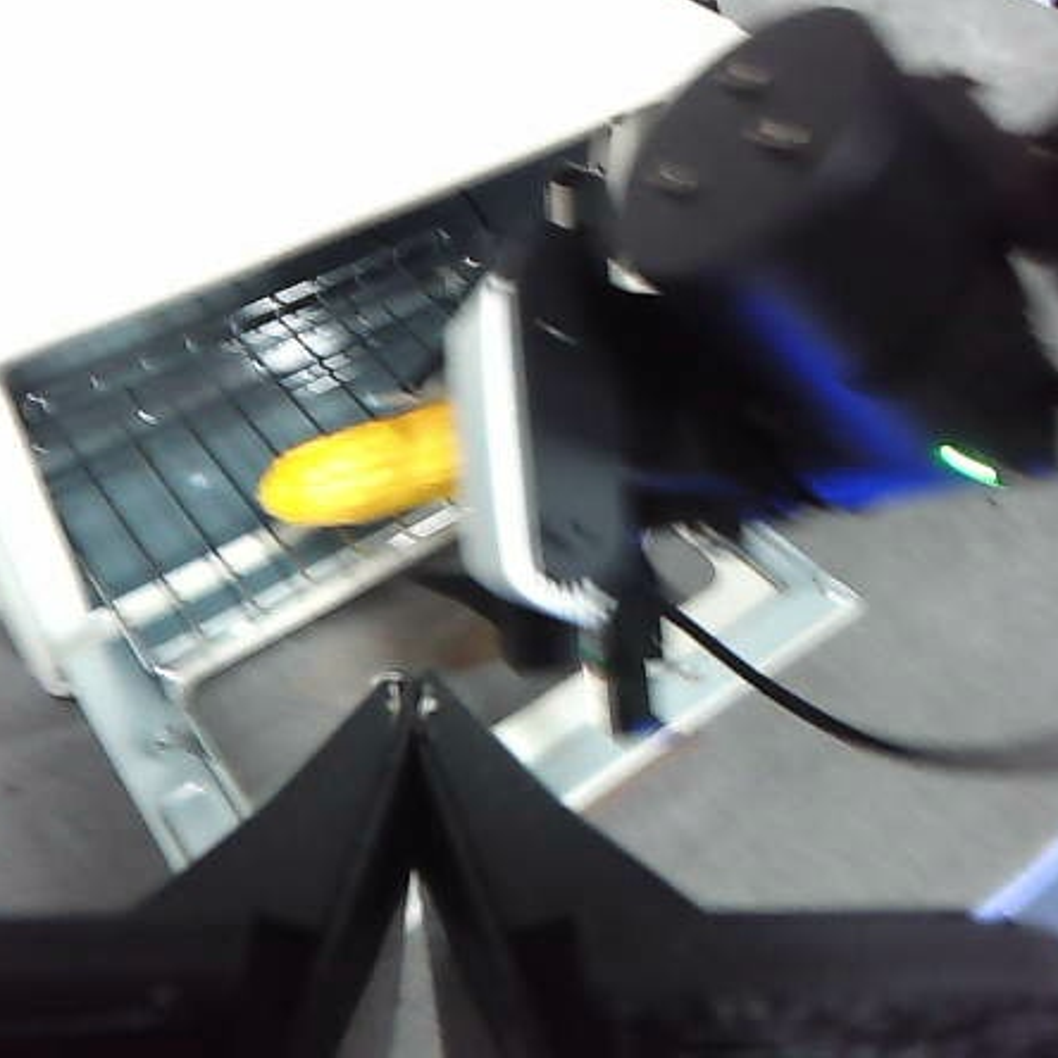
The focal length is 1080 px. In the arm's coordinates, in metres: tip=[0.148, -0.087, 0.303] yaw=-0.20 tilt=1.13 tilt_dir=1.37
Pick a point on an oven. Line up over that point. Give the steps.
Oven: pixel (227, 108)
Where the gripper would land: below the picture
Error right in the picture ≈ -0.069 m
Error up in the picture ≈ 0.315 m
Picture right, in the arm's axes = (cos(yaw), sin(yaw)) = (cos(-0.20), sin(-0.20)) = (0.980, -0.199)
Picture up, in the arm's axes = (-sin(yaw), cos(yaw)) = (0.199, 0.980)
Move = error right * picture right + error up * picture up = -0.069 * (0.980, -0.199) + 0.315 * (0.199, 0.980) = (-0.005, 0.322) m
Target = tip + move = (0.148, -0.087) + (-0.005, 0.322) = (0.143, 0.235) m
Distance to move = sqrt((-0.005)^2 + 0.322^2) = 0.322 m
Lined up to begin with (within 0.02 m)? 0.322 >= 0.02, so no
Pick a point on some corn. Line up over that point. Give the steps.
Corn: pixel (358, 465)
Where the gripper would land: below the picture
Error right in the picture ≈ -0.022 m
Error up in the picture ≈ 0.236 m
Picture right, in the arm's axes = (cos(yaw), sin(yaw)) = (cos(-0.20), sin(-0.20)) = (0.980, -0.199)
Picture up, in the arm's axes = (-sin(yaw), cos(yaw)) = (0.199, 0.980)
Move = error right * picture right + error up * picture up = -0.022 * (0.980, -0.199) + 0.236 * (0.199, 0.980) = (0.025, 0.236) m
Target = tip + move = (0.148, -0.087) + (0.025, 0.236) = (0.173, 0.149) m
Distance to move = sqrt(0.025^2 + 0.236^2) = 0.237 m
Lined up to begin with (within 0.02 m)? 0.237 >= 0.02, so no
